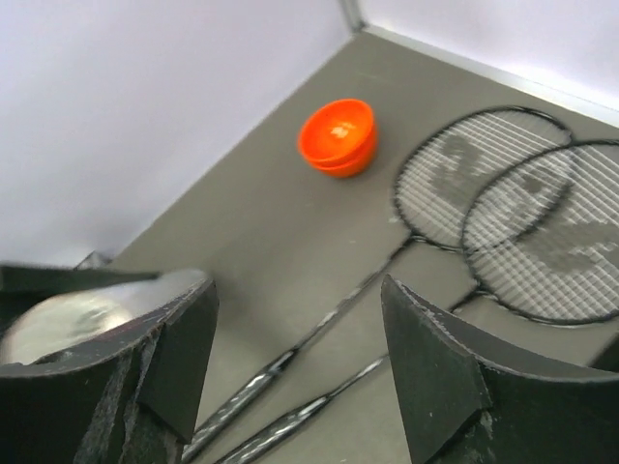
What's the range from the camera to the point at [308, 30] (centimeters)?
Somewhere near 76.0 centimetres.

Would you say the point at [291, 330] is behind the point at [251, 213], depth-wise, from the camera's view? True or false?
False

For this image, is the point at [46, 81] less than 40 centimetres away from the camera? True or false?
False

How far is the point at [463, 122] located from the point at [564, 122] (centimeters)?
Roughly 12.5 centimetres in a straight line.

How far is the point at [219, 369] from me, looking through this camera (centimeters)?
It's 52.8 centimetres away.

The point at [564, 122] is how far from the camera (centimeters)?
It's about 49.0 centimetres away.

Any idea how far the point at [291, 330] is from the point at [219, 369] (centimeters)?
Best guess: 12.0 centimetres.

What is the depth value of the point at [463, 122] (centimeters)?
The depth is 55.0 centimetres.

